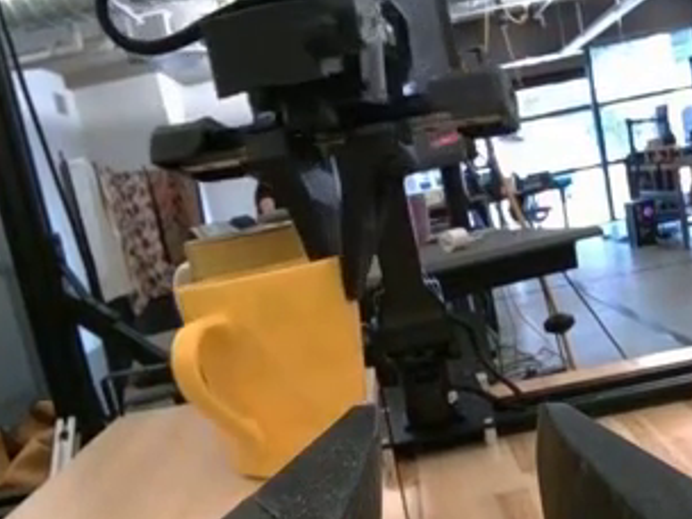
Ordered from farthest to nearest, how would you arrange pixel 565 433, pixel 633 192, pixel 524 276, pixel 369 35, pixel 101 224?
pixel 633 192
pixel 101 224
pixel 524 276
pixel 369 35
pixel 565 433

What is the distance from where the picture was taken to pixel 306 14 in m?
0.310

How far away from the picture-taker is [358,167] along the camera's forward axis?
1.185 feet

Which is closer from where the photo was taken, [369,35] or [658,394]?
[369,35]

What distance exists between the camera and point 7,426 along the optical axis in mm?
1570

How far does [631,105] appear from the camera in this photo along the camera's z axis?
5.382m

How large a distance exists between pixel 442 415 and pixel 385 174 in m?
0.459

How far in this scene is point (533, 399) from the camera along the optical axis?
78.6 centimetres

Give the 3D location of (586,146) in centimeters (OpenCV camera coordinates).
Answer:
(179.0, -83.3, 542.3)

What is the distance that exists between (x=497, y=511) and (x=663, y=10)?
220.40 inches

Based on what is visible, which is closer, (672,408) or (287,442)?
(287,442)

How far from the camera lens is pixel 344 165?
1.181 feet

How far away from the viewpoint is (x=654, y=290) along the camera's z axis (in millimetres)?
4940

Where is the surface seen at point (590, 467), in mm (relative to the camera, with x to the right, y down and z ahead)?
(28, 24, 81)

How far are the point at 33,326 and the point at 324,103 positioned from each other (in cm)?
53.9

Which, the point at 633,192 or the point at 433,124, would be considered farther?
the point at 633,192

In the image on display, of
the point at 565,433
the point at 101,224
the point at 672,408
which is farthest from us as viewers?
the point at 101,224

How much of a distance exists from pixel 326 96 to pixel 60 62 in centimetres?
498.0

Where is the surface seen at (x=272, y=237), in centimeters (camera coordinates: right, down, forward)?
(-4.1, -1.2, 43.2)

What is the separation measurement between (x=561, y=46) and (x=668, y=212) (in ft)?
4.844

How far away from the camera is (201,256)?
435 millimetres

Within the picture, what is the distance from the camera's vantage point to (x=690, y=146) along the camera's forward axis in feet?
16.946

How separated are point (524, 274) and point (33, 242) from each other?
2.522ft
